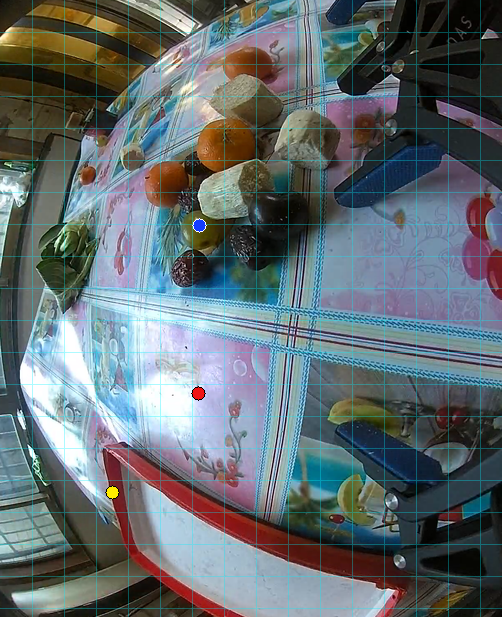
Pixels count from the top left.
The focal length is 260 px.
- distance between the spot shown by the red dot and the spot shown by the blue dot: 0.110 metres
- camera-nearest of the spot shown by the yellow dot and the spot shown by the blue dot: The spot shown by the blue dot
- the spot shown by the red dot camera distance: 0.166 metres
